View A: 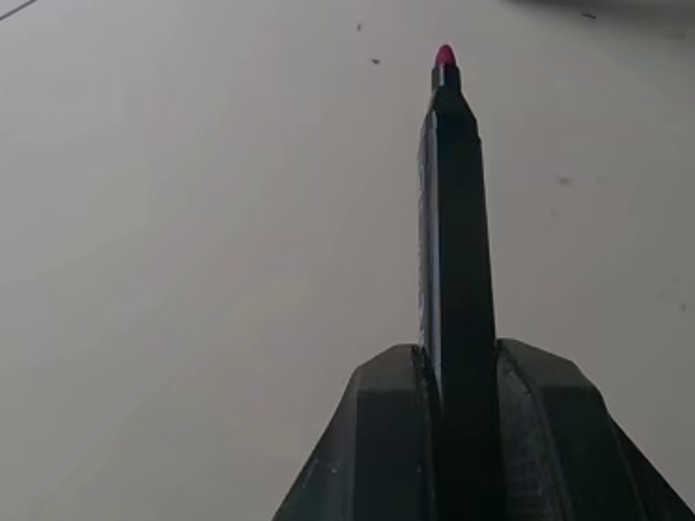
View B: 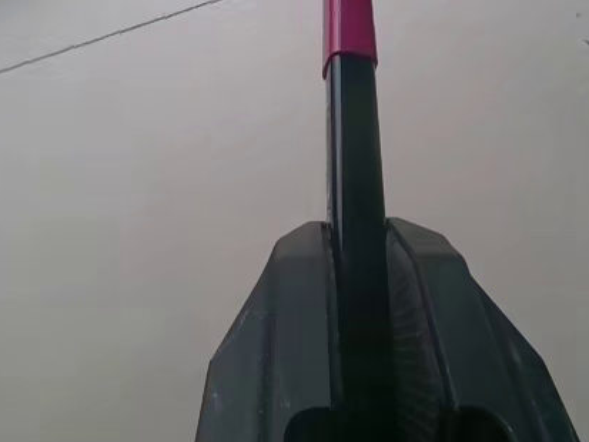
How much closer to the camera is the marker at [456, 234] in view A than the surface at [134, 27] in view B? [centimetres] 14.8 centimeters
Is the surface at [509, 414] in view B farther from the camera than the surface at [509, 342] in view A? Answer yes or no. no
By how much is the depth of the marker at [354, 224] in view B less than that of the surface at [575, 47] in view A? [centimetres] 16.4 centimeters
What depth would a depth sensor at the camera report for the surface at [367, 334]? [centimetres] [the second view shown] approximately 8.0 centimeters
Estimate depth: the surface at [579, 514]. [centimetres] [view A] approximately 6.0 centimeters
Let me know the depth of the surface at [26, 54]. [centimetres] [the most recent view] approximately 23.5 centimeters
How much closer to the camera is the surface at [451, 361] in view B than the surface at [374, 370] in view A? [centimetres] 2.3 centimeters
